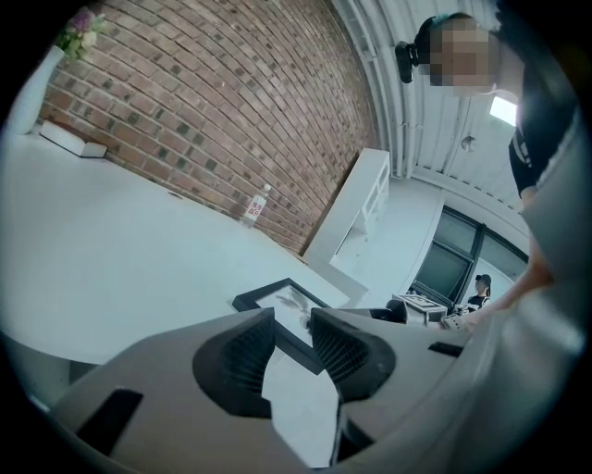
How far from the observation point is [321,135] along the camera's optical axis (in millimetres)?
852

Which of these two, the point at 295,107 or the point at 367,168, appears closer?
the point at 295,107

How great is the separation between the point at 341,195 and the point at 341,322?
125.8cm

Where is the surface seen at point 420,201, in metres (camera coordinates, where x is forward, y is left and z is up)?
(1.838, -2.089, 0.557)

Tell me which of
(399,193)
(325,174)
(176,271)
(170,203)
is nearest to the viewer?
(176,271)

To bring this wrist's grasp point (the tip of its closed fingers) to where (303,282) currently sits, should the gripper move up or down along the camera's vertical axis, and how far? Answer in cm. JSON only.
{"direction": "down", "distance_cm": 7.6}

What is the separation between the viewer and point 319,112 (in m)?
0.745

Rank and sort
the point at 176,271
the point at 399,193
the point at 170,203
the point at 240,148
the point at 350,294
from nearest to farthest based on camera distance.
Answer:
the point at 176,271 → the point at 170,203 → the point at 240,148 → the point at 350,294 → the point at 399,193

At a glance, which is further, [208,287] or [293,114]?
[293,114]

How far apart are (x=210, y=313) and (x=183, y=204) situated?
0.430 meters

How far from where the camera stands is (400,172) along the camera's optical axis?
188.5 cm

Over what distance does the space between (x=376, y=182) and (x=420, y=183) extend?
1.740 meters

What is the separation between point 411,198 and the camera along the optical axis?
6.290 feet

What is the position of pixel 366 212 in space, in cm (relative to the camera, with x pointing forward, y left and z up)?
(123.8, -68.1, 21.2)

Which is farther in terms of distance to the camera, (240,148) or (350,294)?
(350,294)

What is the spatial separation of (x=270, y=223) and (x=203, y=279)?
0.753 m

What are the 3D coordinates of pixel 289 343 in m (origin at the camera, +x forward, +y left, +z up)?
(0.116, 0.005, -0.106)

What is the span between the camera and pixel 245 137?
1.812 feet

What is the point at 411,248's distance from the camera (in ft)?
5.838

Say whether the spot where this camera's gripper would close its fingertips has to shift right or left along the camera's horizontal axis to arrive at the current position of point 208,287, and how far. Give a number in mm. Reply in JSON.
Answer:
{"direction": "left", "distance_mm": 115}

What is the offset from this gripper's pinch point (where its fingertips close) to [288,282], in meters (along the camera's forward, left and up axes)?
(0.154, 0.022, -0.041)

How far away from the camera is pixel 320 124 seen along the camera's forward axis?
0.800 meters

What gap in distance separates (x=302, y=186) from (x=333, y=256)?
0.594 meters

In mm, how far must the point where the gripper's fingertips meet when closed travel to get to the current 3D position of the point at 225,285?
122

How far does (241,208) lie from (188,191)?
28.0 cm

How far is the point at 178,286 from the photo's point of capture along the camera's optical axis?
12.1 cm

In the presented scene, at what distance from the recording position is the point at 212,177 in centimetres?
53.8
